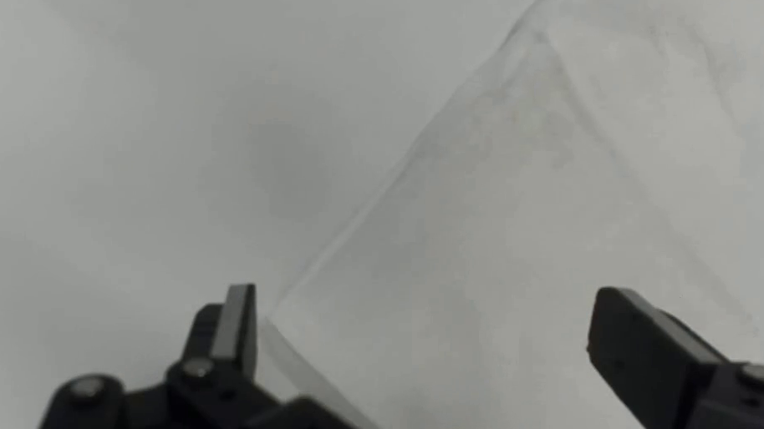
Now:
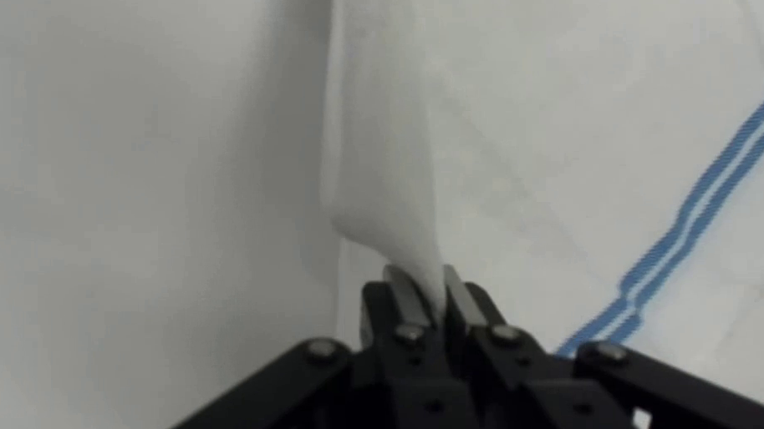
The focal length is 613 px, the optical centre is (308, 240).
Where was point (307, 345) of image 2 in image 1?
on the gripper
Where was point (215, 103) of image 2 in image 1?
[455, 255]
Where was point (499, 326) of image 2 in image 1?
on the gripper
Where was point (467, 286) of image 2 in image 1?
on the gripper
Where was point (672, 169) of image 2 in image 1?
out of view
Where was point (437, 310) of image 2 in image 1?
on the gripper
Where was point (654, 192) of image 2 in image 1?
out of view
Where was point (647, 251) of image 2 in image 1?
out of view
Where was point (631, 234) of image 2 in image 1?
out of view
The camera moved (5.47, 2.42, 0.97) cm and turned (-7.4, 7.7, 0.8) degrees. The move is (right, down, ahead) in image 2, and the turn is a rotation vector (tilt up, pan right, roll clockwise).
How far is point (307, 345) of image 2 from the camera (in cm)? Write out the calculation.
Same point in image 1: it moves with the camera, so can't triangulate
Estimated depth: about 12.1 cm
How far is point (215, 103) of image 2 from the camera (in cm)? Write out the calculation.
Same point in image 1: (455, 255)
Lens distortion: small
Without the rotation = (455, 255) rotated by (7.4, -7.7, -0.8) degrees = (370, 175)
Disparity in x = 370 - 215 = 155 px
Pixels from centre = 370 - 308 = 62 px
Depth = (focal length * move right - pixels from centre * move ahead) / disparity = (613 * 5.47 - 62 * 0.97) / 155 = (3353.11 - 60.14) / 155 = 3292.97 / 155 = 21.2 cm
